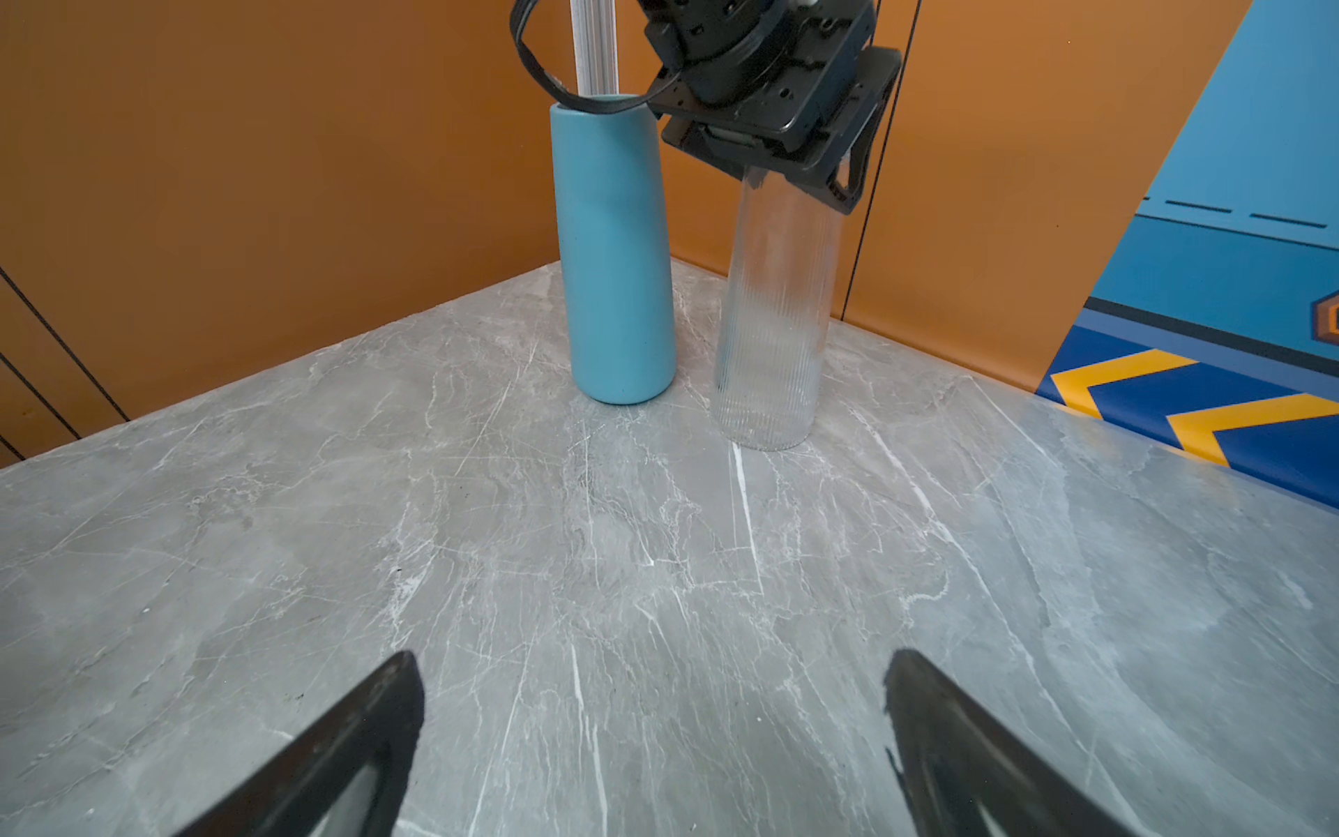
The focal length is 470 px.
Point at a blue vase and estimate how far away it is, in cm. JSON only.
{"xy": [616, 253], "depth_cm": 34.3}
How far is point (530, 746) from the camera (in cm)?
22.6
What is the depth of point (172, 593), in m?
0.289
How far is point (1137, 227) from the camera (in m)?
0.366
